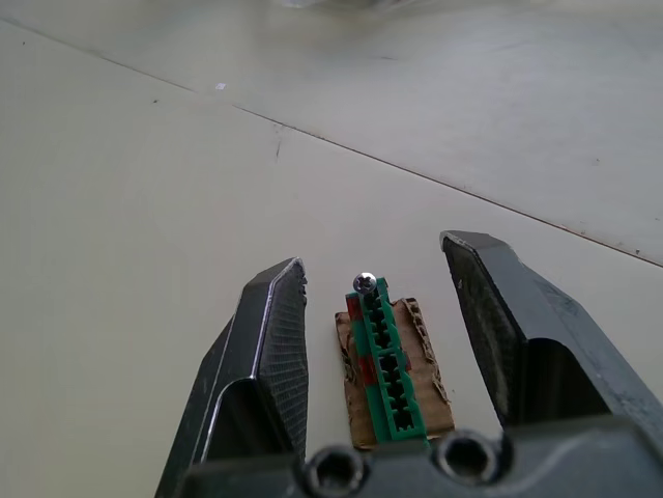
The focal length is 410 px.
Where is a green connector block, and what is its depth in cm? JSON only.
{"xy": [397, 417], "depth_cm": 10.2}
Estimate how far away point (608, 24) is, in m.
0.19
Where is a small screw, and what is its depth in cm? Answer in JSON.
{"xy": [365, 284], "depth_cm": 11.3}
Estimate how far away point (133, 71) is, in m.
0.23
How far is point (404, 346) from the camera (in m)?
0.11
